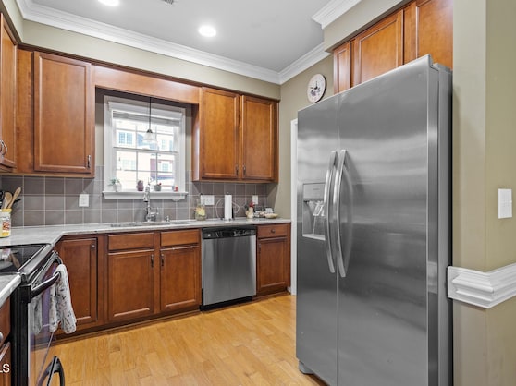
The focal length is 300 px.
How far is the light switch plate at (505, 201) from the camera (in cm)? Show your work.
Edges: (505, 188), (505, 218)
True size ≈ 13.5 cm
Apparent size = 218 - 188 = 30 px
Distance = focal length × true size / apparent size = 300 × 13.5 / 30 = 135.0 cm
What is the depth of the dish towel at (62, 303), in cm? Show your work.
Edges: (64, 264), (62, 331)
True size ≈ 38.5 cm
Apparent size = √((64 - 62)² + (331 - 264)²) = 67 px
Distance = focal length × true size / apparent size = 300 × 38.5 / 67 = 172.4 cm
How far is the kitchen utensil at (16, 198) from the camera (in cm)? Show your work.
Edges: (17, 187), (11, 207)
True size ≈ 17.9 cm
Apparent size = √((17 - 11)² + (207 - 187)²) = 21 px
Distance = focal length × true size / apparent size = 300 × 17.9 / 21 = 255.7 cm
